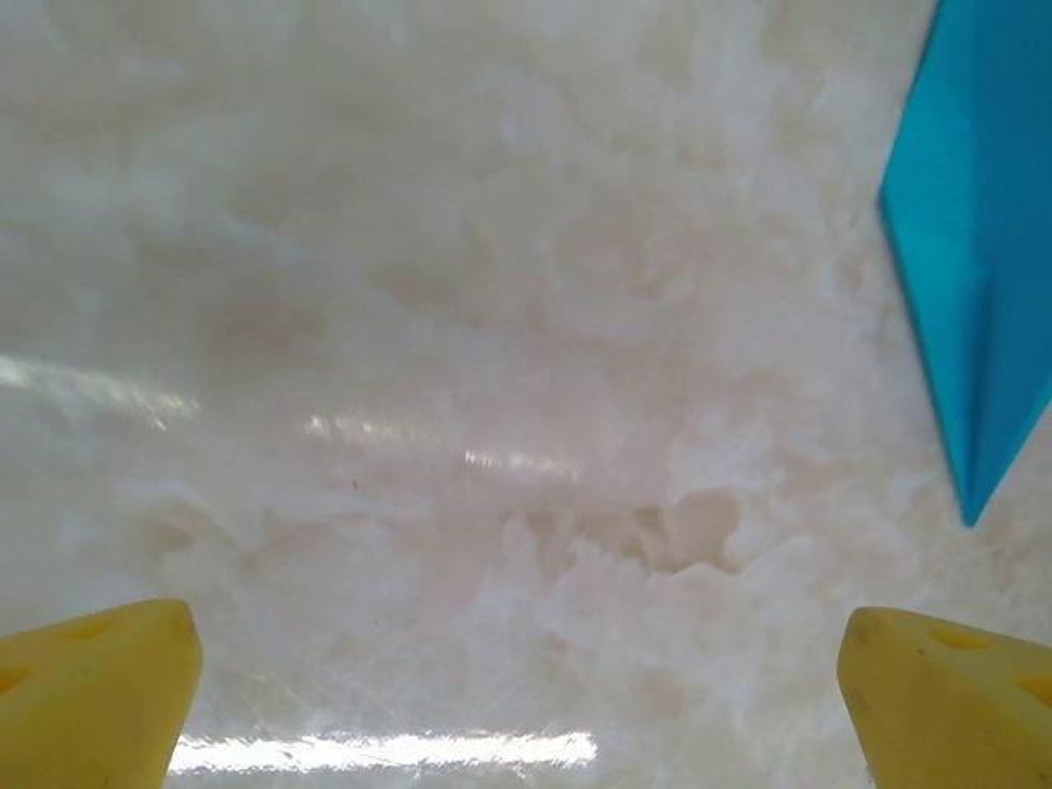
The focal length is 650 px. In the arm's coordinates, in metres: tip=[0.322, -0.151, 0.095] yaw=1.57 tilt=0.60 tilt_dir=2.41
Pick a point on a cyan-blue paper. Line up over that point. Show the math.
Cyan-blue paper: pixel (965, 196)
Spot straight below the gripper: (386, 524)
Error right in the picture ~ 0.221 m
Error up in the picture ~ 0.110 m
Picture right, in the arm's axes = (cos(yaw), sin(yaw)) = (cos(1.57), sin(1.57)) = (0.001, 1.000)
Picture up, in the arm's axes = (-sin(yaw), cos(yaw)) = (-1.000, 0.001)
Move = error right * picture right + error up * picture up = 0.221 * (0.001, 1.000) + 0.110 * (-1.000, 0.001) = (-0.110, 0.221) m
Target = tip + move = (0.322, -0.151) + (-0.110, 0.221) = (0.212, 0.070) m
Distance to move = sqrt((-0.110)**2 + 0.221**2) = 0.247 m
Lined up to begin with (within 0.02 m)? 0.247 >= 0.02, so no
